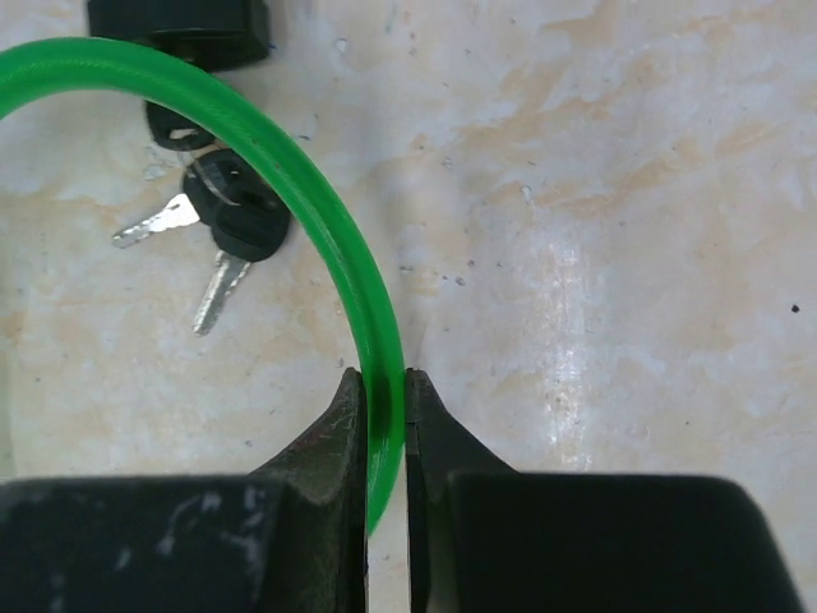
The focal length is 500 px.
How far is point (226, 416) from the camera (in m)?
0.198
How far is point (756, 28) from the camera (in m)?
0.168
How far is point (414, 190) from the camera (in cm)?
18.2
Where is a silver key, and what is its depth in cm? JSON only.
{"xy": [231, 268], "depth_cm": 19.0}
